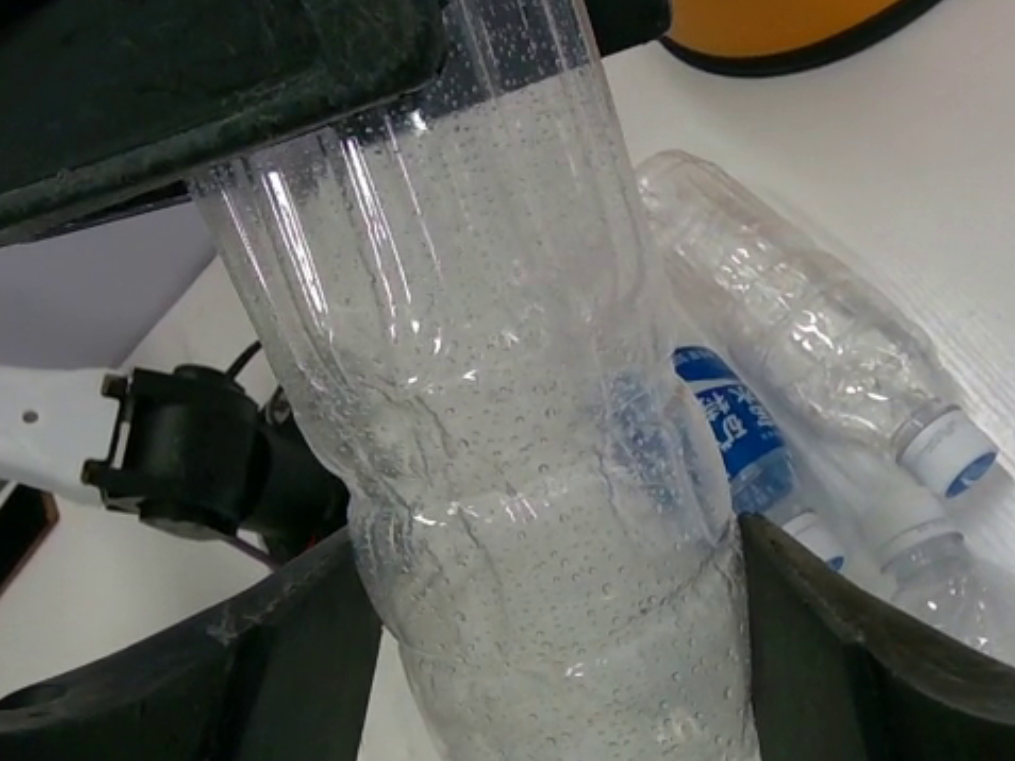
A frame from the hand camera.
Is the white cap at 950,453 farther from the camera than the bottle at 807,330, or is it the other way around? Reply in plain English.
The bottle is the more distant one.
open gripper how much for the white cap at 950,453 (centimetres)? A rough figure will do. Reply in plain English.
About 3cm across.
Tell me the distance from the viewpoint to the blue label at 741,421. Measure in centimetres. A rough figure will do. Reply in plain English.
Looks like 34cm.
